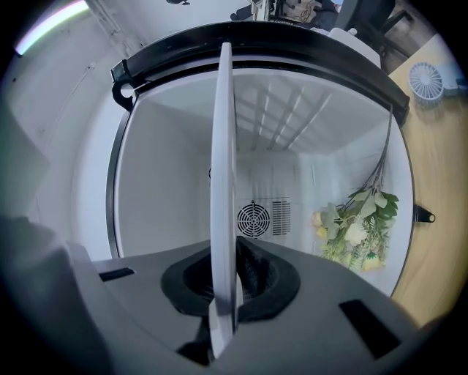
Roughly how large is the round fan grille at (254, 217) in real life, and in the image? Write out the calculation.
Actual size: about 8.1 cm
Opposite edges: (241, 231), (264, 209)
Size in pixels = sqrt((264 - 241)^2 + (231 - 209)^2) = 32 px
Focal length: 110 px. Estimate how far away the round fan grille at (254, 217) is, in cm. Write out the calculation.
Distance = focal length * actual size / size in pixels = 110 * 8.1 / 32 = 27.8 cm
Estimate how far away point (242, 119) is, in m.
0.152
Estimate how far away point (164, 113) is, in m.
0.127
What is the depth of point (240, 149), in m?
0.255
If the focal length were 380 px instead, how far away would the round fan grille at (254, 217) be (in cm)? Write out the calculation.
Distance = focal length * actual size / size in pixels = 380 * 8.1 / 32 = 96.2 cm
